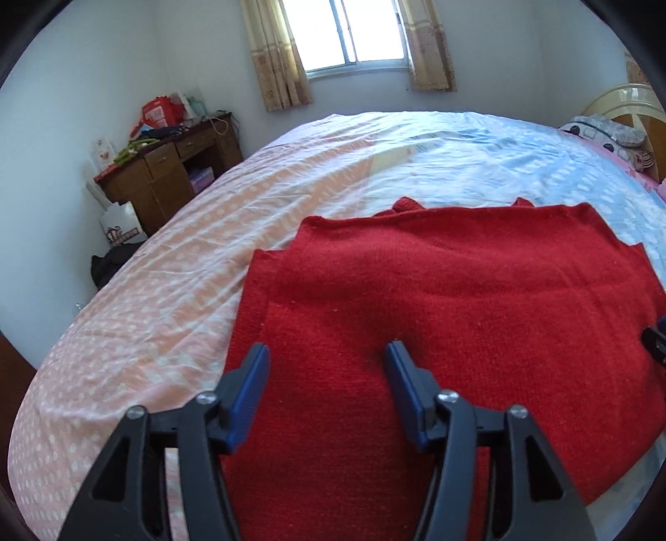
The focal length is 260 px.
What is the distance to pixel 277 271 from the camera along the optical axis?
18.1 centimetres

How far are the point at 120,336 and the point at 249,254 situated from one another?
15.2 centimetres

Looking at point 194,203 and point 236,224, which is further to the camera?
point 194,203

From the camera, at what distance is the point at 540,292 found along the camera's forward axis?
0.409ft

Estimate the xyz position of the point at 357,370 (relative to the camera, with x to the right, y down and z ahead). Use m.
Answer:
(0.015, 0.041, 0.116)

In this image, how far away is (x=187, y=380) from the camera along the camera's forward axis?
0.466 feet

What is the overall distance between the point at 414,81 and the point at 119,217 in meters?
2.304

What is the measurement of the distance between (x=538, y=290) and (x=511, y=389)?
3.16 inches

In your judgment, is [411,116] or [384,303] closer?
[384,303]

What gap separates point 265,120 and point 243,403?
2.348m

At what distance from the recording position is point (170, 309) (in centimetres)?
19.2

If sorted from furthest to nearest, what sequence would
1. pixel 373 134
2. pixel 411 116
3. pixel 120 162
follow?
pixel 120 162 → pixel 411 116 → pixel 373 134

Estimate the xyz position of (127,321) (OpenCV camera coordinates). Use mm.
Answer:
(-191, 35, 192)

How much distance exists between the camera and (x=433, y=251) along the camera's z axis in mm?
165

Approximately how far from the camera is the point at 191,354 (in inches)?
6.16

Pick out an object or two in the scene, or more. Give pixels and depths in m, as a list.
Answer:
- red knitted sweater (437, 300): 0.133 m
- wooden desk (167, 171): 1.253 m

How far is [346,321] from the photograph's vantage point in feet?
0.452

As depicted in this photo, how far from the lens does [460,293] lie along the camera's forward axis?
0.136 meters
